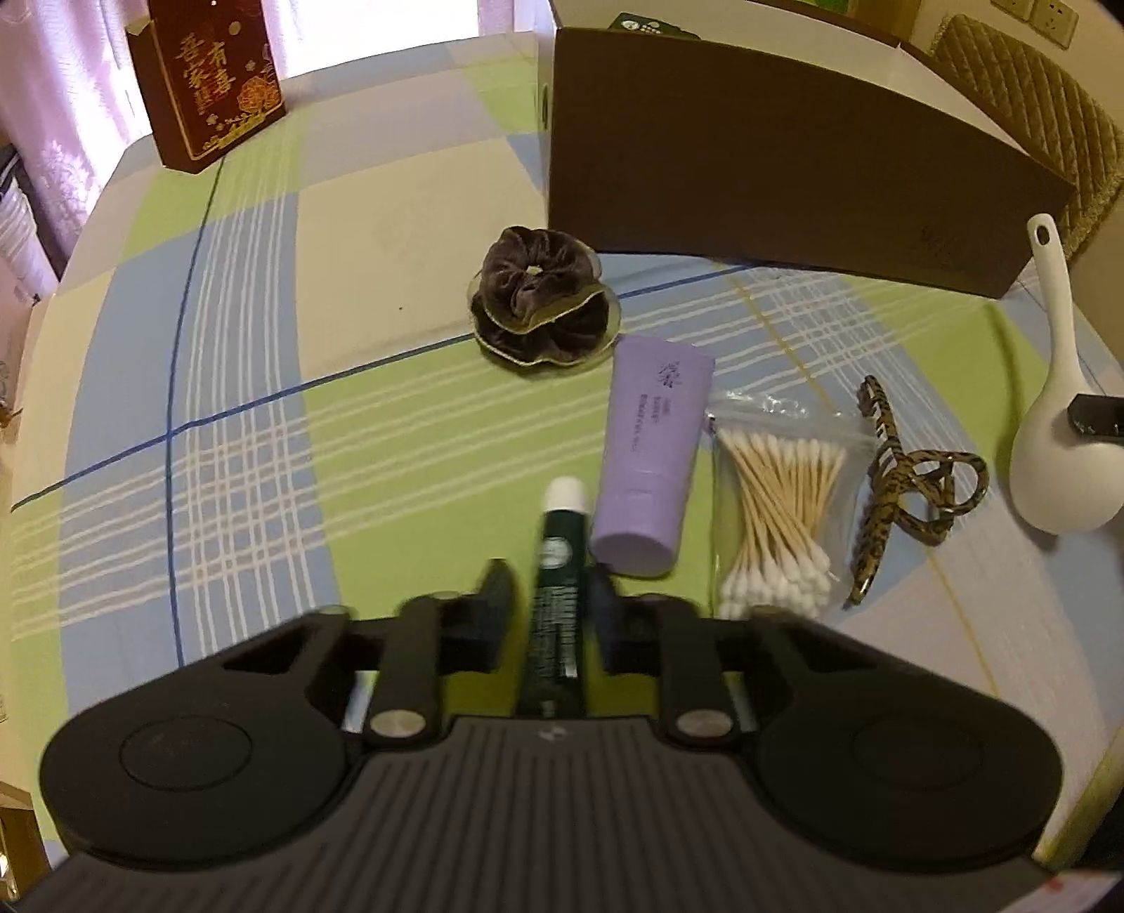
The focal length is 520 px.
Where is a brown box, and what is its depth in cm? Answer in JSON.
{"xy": [798, 134], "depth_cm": 18.1}
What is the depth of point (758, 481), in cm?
16.9
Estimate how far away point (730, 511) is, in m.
0.171
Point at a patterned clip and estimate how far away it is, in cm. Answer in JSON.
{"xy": [896, 477], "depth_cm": 16.2}
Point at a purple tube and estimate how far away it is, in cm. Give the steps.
Position in the image: (661, 381)
Endpoints: (604, 449), (692, 466)
Size in the image = √((692 − 604)² + (466 − 449)²) = 90 px
Actual size ≈ 3.0 cm
Depth = focal length × actual size / size in the image = 520 × 3.0 / 90 = 17.3 cm
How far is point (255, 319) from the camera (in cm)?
22.1
